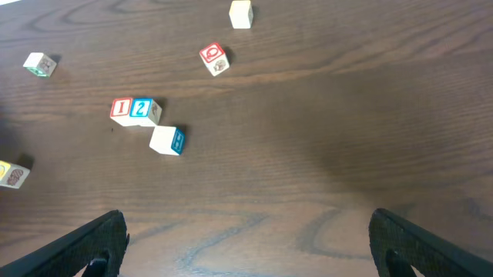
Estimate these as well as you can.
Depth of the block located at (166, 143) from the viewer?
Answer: The camera is 31.6 centimeters from the block located at (166, 143).
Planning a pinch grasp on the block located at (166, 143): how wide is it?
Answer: Approximately 4.1 centimeters.
